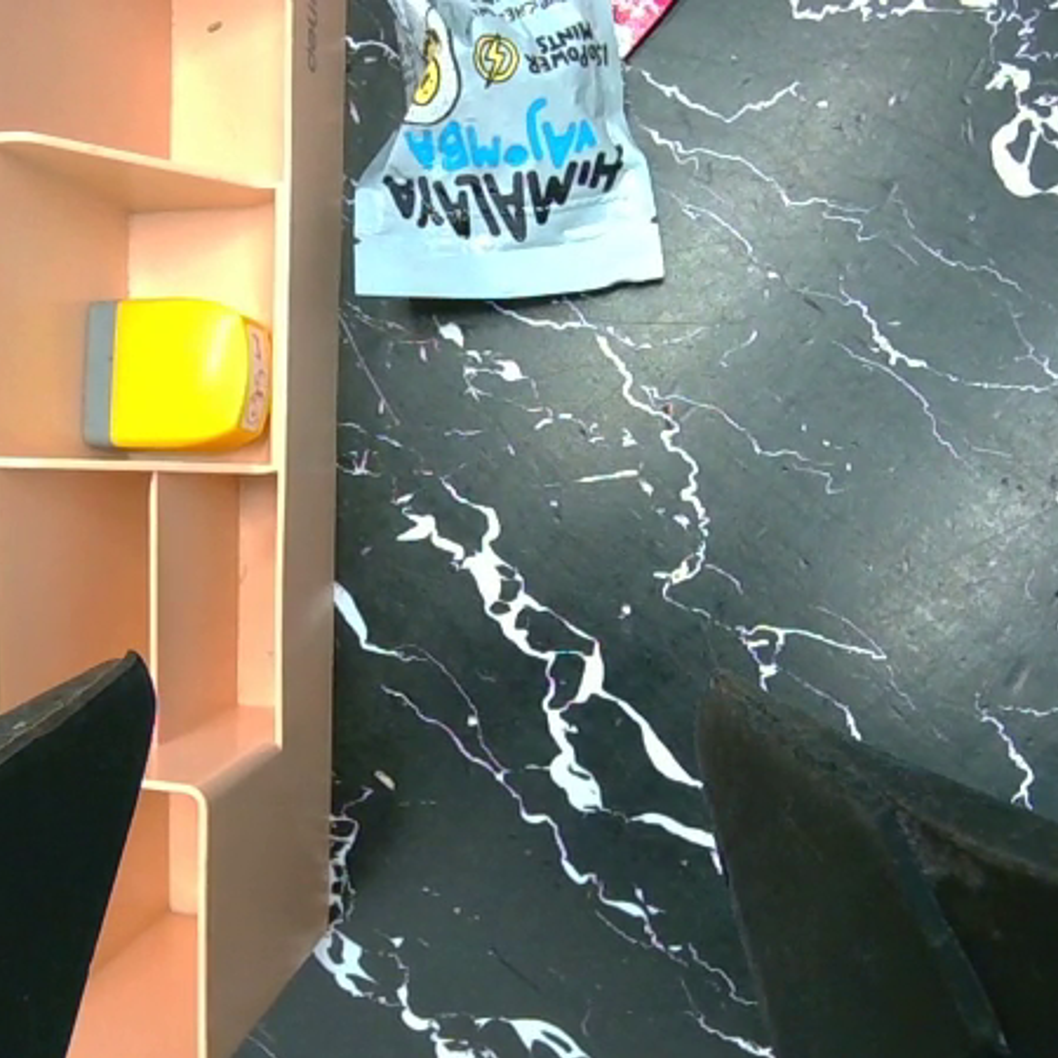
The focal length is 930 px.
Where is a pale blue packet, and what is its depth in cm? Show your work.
Pixel: (506, 189)
Opposite edges: (384, 149), (638, 149)
Size in the image = 638 - 384 = 254 px
Physical size: about 7.4 cm
Depth = focal length * physical size / size in the image = 930 * 7.4 / 254 = 27.1 cm
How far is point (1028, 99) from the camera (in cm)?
24.3
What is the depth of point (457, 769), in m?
0.30
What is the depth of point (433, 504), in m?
0.30
